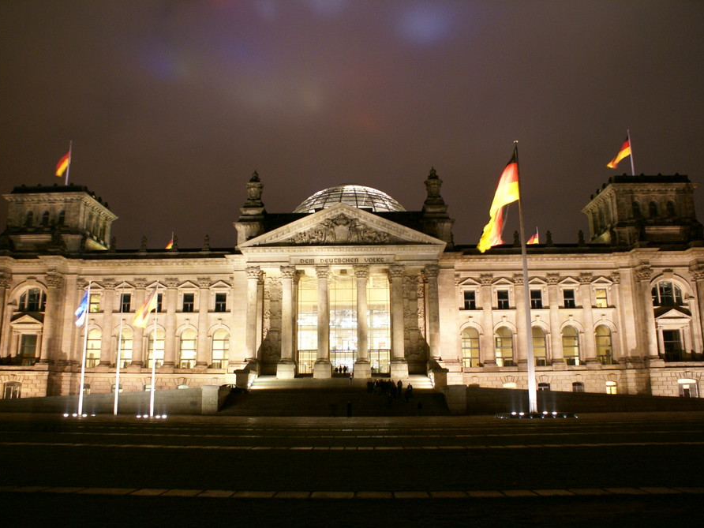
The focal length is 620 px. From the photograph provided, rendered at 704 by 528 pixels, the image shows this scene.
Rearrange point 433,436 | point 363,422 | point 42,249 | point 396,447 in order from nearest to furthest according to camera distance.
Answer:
point 396,447
point 433,436
point 363,422
point 42,249

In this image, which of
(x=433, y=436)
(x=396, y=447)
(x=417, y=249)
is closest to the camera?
(x=396, y=447)

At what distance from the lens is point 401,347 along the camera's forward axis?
57432 mm

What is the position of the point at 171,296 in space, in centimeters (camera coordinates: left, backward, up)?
(2009, -6827, -361)

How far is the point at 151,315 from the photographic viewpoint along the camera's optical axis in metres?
69.6

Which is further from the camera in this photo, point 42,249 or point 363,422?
point 42,249

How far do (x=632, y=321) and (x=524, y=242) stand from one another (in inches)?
1364

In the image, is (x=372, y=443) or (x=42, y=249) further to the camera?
(x=42, y=249)

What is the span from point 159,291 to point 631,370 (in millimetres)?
51623

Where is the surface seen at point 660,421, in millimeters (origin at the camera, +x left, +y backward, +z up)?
(-15406, -30930, -7892)

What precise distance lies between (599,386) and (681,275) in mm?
14766

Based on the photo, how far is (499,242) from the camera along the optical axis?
3635 cm

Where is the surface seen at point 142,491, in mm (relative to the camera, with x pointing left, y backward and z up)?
(3945, -11533, -4279)

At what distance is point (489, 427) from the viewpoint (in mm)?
27620

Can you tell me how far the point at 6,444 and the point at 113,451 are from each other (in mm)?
4887

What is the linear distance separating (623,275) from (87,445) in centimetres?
6014

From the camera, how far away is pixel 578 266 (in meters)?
67.0

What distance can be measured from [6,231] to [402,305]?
4709cm

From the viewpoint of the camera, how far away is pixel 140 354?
67.2 meters

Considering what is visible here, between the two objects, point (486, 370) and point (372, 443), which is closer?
point (372, 443)

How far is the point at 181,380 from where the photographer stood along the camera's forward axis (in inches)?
2593

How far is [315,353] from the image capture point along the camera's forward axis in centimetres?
6284

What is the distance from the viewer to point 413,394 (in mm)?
48622
